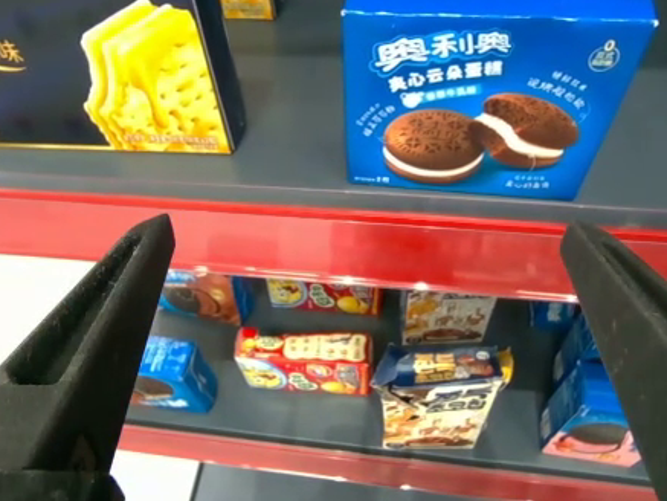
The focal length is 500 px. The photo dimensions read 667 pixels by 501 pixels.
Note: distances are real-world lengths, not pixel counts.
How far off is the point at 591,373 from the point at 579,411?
0.039 m

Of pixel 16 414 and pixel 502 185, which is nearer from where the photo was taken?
pixel 16 414

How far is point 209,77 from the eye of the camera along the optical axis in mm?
252

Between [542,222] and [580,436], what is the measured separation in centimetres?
36.2

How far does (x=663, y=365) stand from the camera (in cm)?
8.7

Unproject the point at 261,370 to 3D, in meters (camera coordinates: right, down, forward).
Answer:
(-0.083, 0.140, 0.580)

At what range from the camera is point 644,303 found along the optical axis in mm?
95

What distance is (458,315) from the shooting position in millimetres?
610

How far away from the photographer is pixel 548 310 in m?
0.641

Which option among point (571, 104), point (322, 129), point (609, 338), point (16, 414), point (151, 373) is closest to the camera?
point (16, 414)

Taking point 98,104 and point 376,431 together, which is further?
point 376,431

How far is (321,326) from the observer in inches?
26.39

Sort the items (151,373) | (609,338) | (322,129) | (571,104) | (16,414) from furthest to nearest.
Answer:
(151,373) → (322,129) → (571,104) → (609,338) → (16,414)

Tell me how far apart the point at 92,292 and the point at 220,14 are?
199 mm

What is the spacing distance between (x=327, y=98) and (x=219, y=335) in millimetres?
432

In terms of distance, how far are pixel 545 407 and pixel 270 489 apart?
0.515 m

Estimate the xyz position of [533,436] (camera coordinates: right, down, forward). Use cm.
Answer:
(23.3, 21.6, 57.4)

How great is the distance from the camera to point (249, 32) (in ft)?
1.173

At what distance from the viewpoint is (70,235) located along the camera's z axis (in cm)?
29.0

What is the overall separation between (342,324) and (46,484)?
61.3 cm

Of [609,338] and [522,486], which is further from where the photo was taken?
[522,486]

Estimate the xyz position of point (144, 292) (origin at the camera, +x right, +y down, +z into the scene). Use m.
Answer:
(-0.041, 0.009, 0.107)

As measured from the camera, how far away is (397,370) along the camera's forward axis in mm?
480
